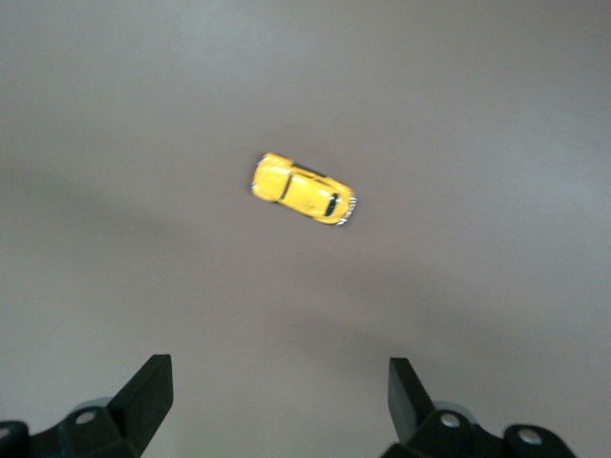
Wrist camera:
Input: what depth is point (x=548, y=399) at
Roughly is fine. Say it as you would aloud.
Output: eighteen inches
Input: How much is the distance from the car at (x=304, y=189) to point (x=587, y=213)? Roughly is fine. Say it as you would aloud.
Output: twelve inches
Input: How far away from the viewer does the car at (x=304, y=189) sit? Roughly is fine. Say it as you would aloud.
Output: fourteen inches
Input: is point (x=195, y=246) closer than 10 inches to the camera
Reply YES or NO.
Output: NO
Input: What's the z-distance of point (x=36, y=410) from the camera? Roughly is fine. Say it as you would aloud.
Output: nineteen inches
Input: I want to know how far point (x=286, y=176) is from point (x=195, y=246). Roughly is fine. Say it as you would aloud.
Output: six inches
